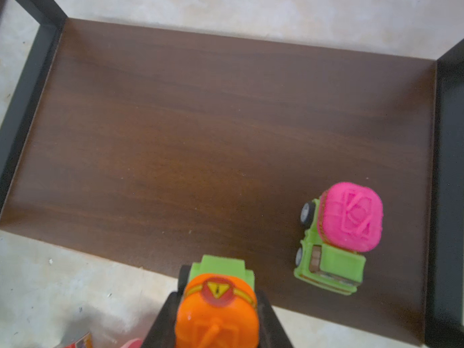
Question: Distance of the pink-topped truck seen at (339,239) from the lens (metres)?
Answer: I'd say 0.103 m.

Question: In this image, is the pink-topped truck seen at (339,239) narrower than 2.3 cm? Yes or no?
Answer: no

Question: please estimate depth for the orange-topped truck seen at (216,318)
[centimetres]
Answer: The camera is 6.2 cm from the orange-topped truck seen at (216,318).

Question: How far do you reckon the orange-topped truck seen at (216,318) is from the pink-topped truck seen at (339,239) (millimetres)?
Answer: My estimate is 70 mm.

